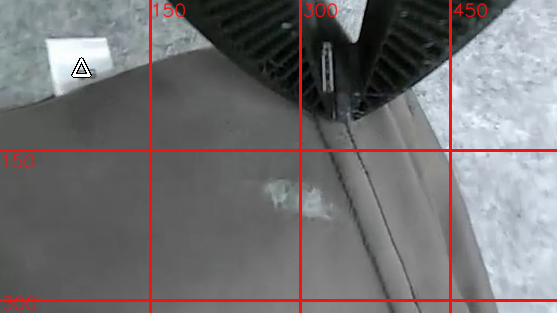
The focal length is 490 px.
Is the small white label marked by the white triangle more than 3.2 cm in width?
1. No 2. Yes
1.

